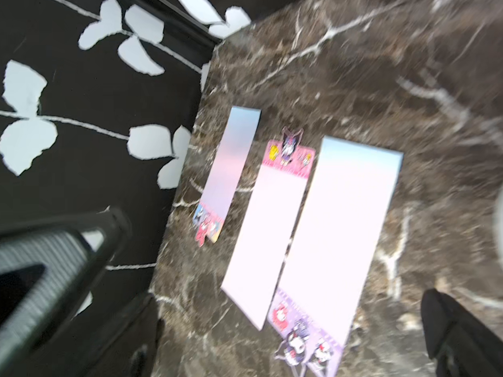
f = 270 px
how far is the pink sheet located at (267, 231) away from the gripper tips
Use millimeters. Digits only.
Answer:
256
I need the approach-axis distance from the fingertips to the pastel strip. Use millimeters. Digits only.
Answer:
334
Looking at this frame, how far are the fingertips from the wide pale sheet located at (337, 228)? Use millimeters. Digits only.
Answer:
189
